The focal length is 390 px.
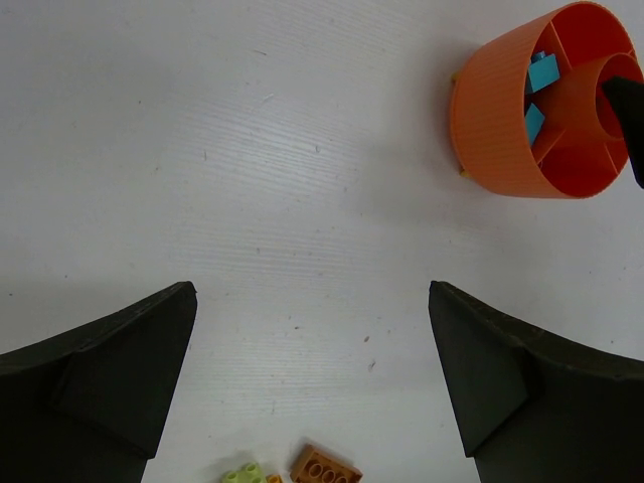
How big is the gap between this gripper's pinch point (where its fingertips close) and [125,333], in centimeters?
6.7

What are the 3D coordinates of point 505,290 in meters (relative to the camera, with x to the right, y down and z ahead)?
(0.198, 0.047, 0.430)

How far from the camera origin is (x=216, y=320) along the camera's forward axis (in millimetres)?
302

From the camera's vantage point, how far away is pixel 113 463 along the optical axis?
96mm

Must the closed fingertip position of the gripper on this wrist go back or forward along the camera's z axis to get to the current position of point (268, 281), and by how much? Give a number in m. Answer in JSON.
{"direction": "forward", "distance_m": 0.166}

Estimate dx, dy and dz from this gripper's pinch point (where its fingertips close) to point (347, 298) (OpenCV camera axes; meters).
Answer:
(0.026, 0.029, 0.199)

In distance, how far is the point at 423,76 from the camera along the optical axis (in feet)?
1.165

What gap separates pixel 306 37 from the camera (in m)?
0.306

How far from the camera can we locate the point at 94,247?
262 millimetres

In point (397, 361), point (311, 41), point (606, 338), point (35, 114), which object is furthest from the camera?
point (606, 338)

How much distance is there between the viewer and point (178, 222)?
0.927 ft

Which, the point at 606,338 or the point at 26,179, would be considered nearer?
the point at 26,179

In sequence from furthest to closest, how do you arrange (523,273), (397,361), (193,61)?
(523,273)
(397,361)
(193,61)

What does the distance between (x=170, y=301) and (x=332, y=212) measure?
216 mm

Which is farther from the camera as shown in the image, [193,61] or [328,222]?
[328,222]

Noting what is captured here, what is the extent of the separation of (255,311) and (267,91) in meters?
0.171

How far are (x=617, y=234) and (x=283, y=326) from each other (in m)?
0.459

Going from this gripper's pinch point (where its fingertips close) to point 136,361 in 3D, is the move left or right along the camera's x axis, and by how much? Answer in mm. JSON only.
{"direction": "left", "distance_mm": 46}

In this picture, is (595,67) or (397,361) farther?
(397,361)

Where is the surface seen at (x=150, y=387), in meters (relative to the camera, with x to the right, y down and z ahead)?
(-0.051, 0.041, 0.115)

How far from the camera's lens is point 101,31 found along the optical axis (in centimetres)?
25.0

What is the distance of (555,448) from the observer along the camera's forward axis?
6.9 centimetres

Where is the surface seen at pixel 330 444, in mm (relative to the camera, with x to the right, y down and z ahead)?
(5, 180, 358)

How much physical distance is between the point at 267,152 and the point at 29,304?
0.190 meters

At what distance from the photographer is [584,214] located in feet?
1.552

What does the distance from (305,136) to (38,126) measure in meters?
0.179

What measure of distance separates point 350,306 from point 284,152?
144 mm
